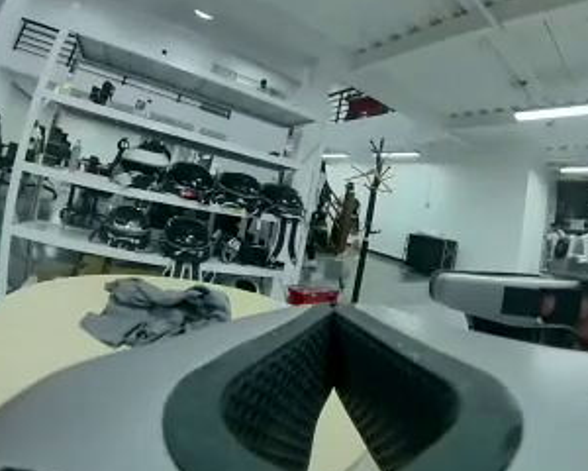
**Which is farther away in this picture, point <263, 4> or point <510, 260>?**
Point <510, 260> is the farther one.

**Q: distance between point <506, 32> and point <87, 293>? [feet]**
Roughly 10.1 feet.

**How far is point <222, 150> from where the picture was taken? [feet]**
Estimated at 6.4 feet.

**How far does the camera sit from point <87, 293>? [feet]**
It's 2.7 feet away.

**how far away is point <81, 338> from the camera in this shot
[feet]**
Estimated at 2.0 feet.

**Compute the norm of the vector from point <263, 4> to point <81, 338>. [feet]**
They're about 9.1 feet apart.

**What's the length of the vector from point <222, 150> to point <510, 260>? [feet]**
It's about 14.8 feet.

